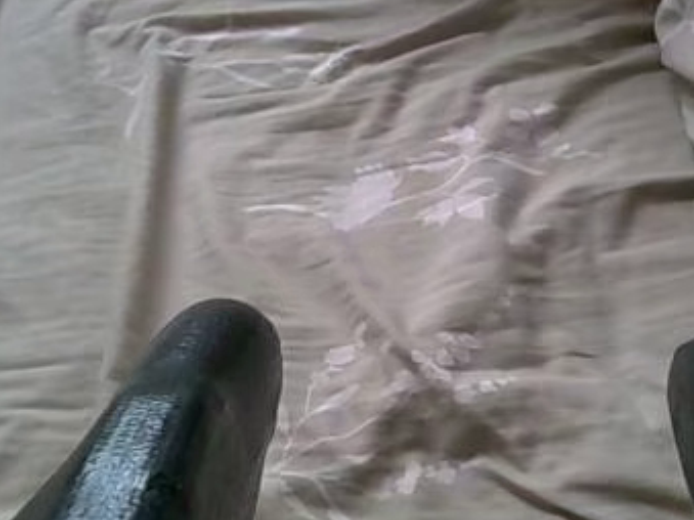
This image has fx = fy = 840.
- I'm wondering how far the spot at (x=686, y=297) is from the spot at (x=502, y=17).
A. 18 cm B. 31 cm
- B
- what's the real distance the spot at (x=498, y=158) to the spot at (x=590, y=416)
A. 21 cm B. 32 cm
- A
- Could you estimate how far the spot at (x=686, y=297) is from the camera?
A. 67 cm B. 100 cm C. 45 cm
- C
- How far away from the viewer does the spot at (x=502, y=17) sit?
A. 66 cm B. 37 cm C. 116 cm D. 203 cm
- A
- I'd like the distance from the camera to the spot at (x=580, y=322).
A. 45 cm B. 25 cm
- A
- Length of the straight line joining the spot at (x=580, y=322) and the spot at (x=463, y=406)?
A. 9 cm B. 31 cm C. 20 cm D. 13 cm
- A
- Is the spot at (x=498, y=158) more in the foreground than the spot at (x=590, y=416)?
A. Yes B. No
- B
